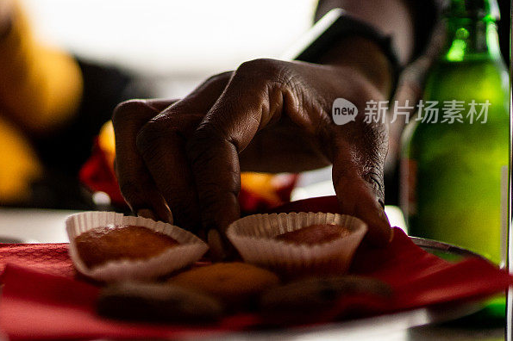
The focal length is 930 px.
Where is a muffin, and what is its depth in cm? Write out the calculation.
Location: (129, 246)
Edges: (71, 241), (203, 253)
Size in the image = sqrt((203 - 71)^2 + (253 - 241)^2) = 133 px
Actual size: about 6.4 cm
Distance = focal length * actual size / size in the image = 930 * 6.4 / 133 = 44.8 cm
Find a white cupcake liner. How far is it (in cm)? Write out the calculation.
Location: (138, 265)
Edges: (69, 239), (200, 257)
Size in the image = sqrt((200 - 69)^2 + (257 - 239)^2) = 132 px
Actual size: about 6.1 cm
Distance = focal length * actual size / size in the image = 930 * 6.1 / 132 = 43.0 cm
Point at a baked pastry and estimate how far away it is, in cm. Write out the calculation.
Location: (320, 296)
Edges: (259, 305), (387, 284)
Size in the image = sqrt((387 - 259)^2 + (305 - 284)^2) = 130 px
Actual size: about 5.1 cm
Distance = focal length * actual size / size in the image = 930 * 5.1 / 130 = 36.5 cm
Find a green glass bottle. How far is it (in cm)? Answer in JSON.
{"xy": [460, 133], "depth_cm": 54.7}
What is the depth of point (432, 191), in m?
0.554
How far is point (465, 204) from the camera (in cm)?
54.2
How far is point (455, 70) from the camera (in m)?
0.559
